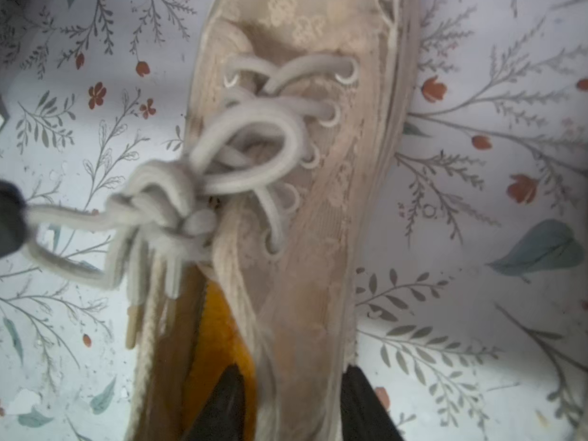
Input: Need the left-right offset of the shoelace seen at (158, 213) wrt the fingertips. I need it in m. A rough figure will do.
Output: 0.03 metres left
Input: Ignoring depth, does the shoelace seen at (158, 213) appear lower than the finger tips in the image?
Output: no
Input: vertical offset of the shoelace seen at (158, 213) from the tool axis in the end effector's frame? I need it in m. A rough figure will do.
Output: 0.05 metres up
